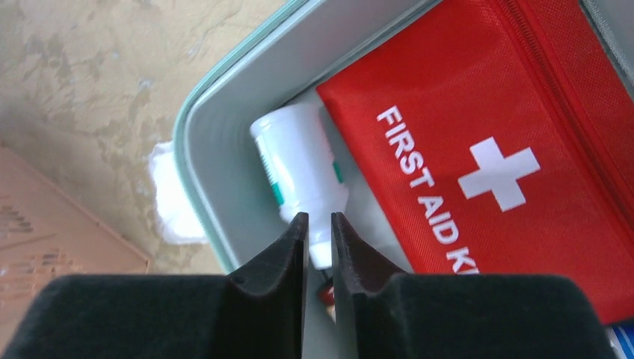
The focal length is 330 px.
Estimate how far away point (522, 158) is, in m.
0.158
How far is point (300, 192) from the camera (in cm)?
19.3
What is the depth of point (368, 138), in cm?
19.5
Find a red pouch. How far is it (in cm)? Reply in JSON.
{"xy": [481, 110], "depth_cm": 16.3}
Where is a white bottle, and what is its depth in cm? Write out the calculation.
Position in the image: (287, 132)
Endpoints: (276, 198), (340, 174)
Apparent span = √((340 - 276)² + (198 - 174)²) = 68 px
Real span ≈ 4.2 cm
Depth = focal length × real span / apparent span = 330 × 4.2 / 68 = 20.4 cm
